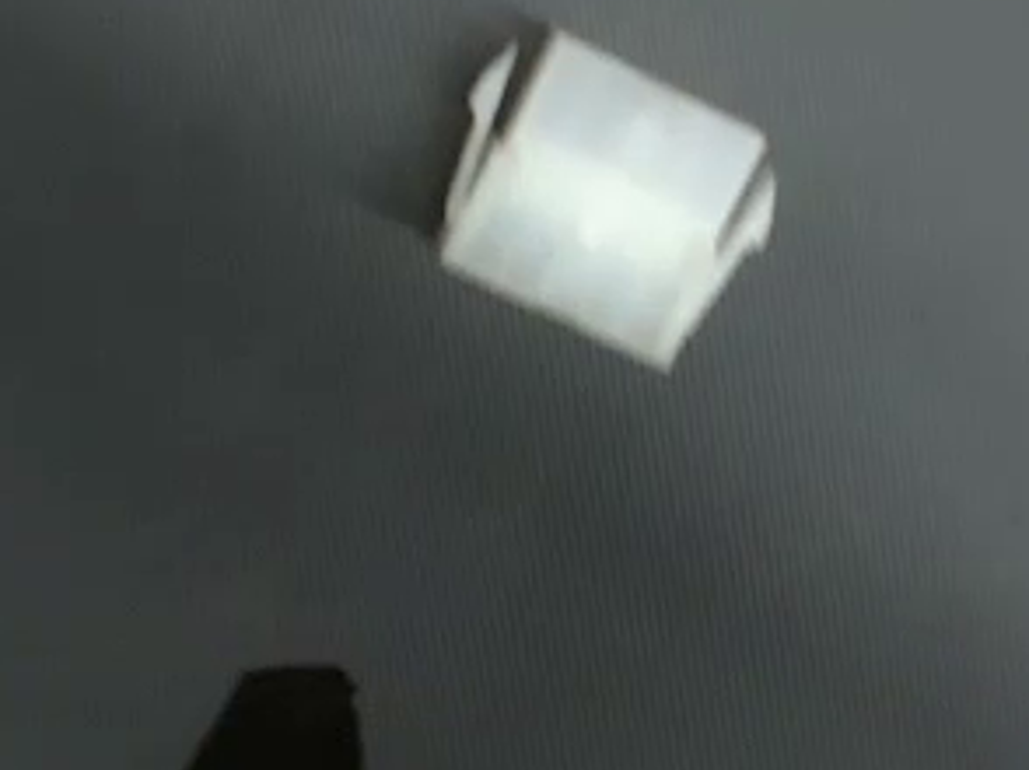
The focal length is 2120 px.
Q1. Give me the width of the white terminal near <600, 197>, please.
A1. About 1.2 inches.

